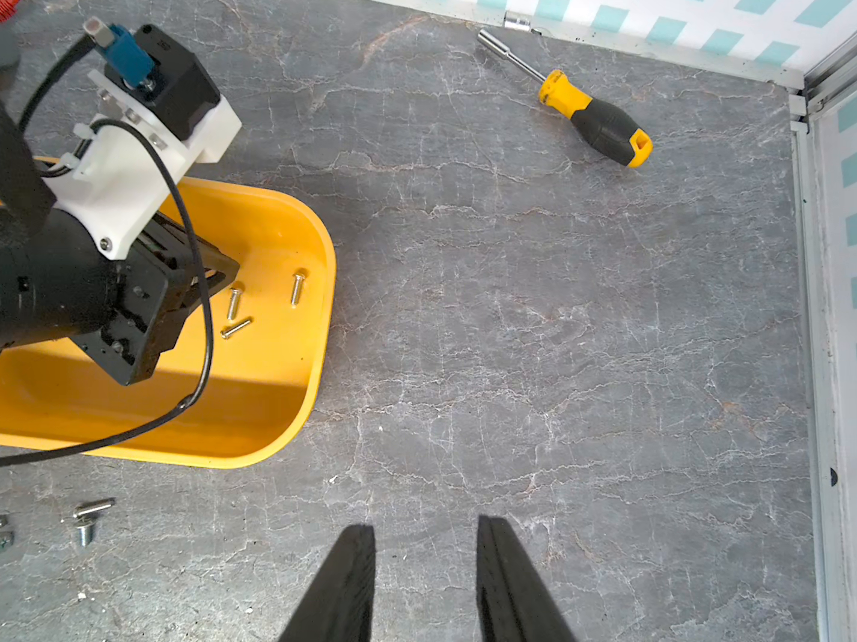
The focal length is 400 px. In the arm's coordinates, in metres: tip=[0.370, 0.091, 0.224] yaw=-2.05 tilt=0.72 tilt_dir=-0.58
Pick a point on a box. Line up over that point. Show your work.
Box: at (259, 425)
Spot straight below the gripper: (403, 474)
Offset right in the image ≈ -0.108 m
Offset up in the image ≈ 0.033 m
Image right, in the arm's axes = (cos(yaw), sin(yaw)) = (cos(-2.05), sin(-2.05)) = (-0.461, -0.887)
Image up, in the arm's axes = (-sin(yaw), cos(yaw)) = (0.887, -0.461)
Move = offset right * image right + offset up * image up = -0.108 * (-0.461, -0.887) + 0.033 * (0.887, -0.461) = (0.079, 0.081) m
New position = tip + move = (0.370, 0.091) + (0.079, 0.081) = (0.449, 0.172) m
Distance to move = sqrt(0.079^2 + 0.081^2) = 0.113 m
Lined up before the move (within 0.02 m)? 0.113 >= 0.02, so no
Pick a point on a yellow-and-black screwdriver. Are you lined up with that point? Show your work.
Yellow-and-black screwdriver: at (601, 119)
Spot straight below the gripper: (403, 474)
Offset right in the image ≈ 0.166 m
Offset up in the image ≈ 0.278 m
Image right, in the arm's axes = (cos(yaw), sin(yaw)) = (cos(-2.05), sin(-2.05)) = (-0.461, -0.887)
Image up, in the arm's axes = (-sin(yaw), cos(yaw)) = (0.887, -0.461)
Move = offset right * image right + offset up * image up = 0.166 * (-0.461, -0.887) + 0.278 * (0.887, -0.461) = (0.170, -0.275) m
New position = tip + move = (0.370, 0.091) + (0.170, -0.275) = (0.540, -0.184) m
Distance to move = sqrt(0.170^2 + (-0.275)^2) = 0.323 m
Lined up (within 0.02 m)? 0.323 >= 0.02, so no
